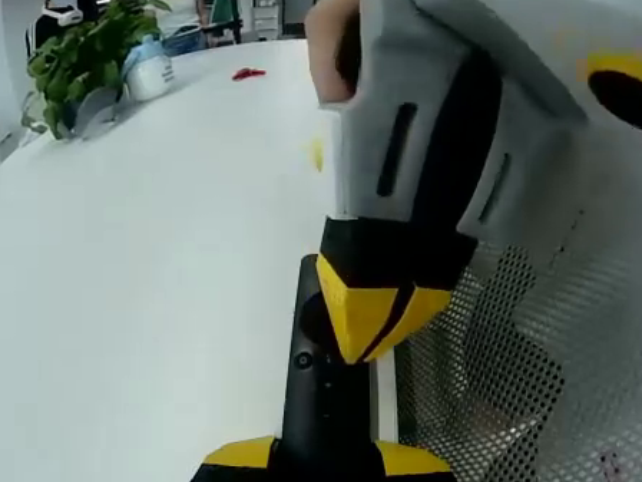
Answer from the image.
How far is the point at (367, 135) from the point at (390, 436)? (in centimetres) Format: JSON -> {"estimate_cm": 12.4}
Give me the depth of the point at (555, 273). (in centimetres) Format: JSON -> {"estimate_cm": 15.1}
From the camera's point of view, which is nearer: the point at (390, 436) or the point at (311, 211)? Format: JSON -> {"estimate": "point at (390, 436)"}
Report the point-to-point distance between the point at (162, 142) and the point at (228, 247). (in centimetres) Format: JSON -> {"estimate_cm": 24.8}
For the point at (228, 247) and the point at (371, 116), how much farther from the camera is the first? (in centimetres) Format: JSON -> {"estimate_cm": 13.1}
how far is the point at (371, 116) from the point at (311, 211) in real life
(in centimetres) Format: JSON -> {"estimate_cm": 15.9}
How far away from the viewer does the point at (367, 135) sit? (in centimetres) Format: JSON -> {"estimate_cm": 7.3}
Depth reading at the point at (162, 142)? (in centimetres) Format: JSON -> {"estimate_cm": 34.8}
